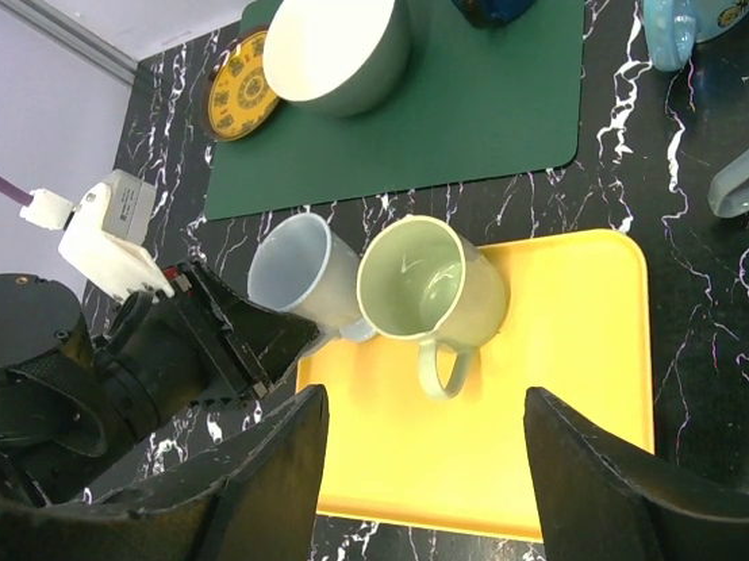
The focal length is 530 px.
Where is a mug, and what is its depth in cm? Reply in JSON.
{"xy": [430, 291], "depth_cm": 44.5}
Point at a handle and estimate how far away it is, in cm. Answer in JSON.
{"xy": [728, 203], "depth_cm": 33.0}
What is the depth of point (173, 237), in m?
0.658
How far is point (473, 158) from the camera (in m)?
0.466
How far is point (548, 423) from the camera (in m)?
0.119
